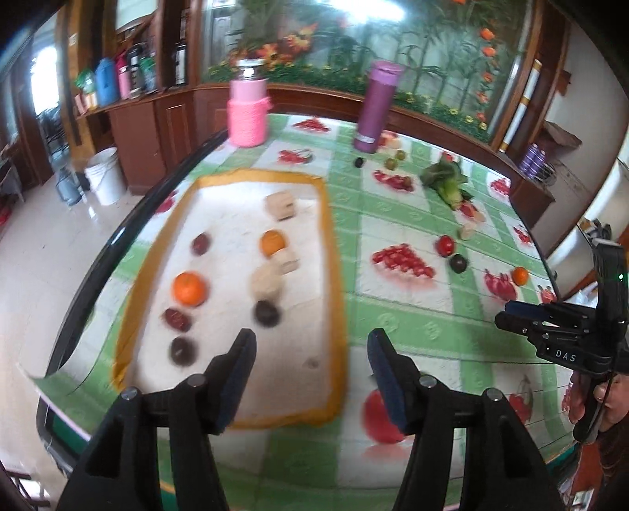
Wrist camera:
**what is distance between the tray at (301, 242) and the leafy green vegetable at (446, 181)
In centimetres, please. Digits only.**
33.6

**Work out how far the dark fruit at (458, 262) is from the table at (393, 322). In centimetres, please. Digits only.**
14.6

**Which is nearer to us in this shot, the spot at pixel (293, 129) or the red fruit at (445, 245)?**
red fruit at (445, 245)

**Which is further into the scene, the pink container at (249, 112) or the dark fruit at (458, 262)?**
pink container

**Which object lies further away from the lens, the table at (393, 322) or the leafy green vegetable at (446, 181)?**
leafy green vegetable

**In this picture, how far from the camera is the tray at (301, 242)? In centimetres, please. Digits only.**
29.3

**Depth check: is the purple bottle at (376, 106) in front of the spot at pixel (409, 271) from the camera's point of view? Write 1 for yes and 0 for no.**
0

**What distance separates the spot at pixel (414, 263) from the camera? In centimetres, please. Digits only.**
30.4

